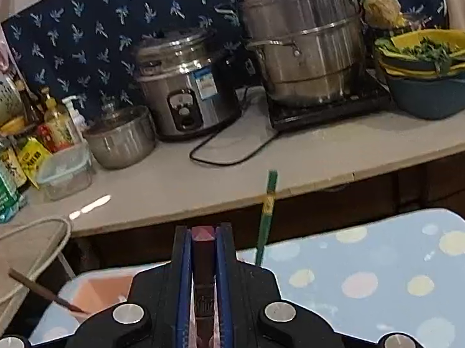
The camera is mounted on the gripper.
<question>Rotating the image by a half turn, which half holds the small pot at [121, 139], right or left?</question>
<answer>Right</answer>
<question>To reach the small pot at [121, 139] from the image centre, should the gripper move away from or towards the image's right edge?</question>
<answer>Away from</answer>
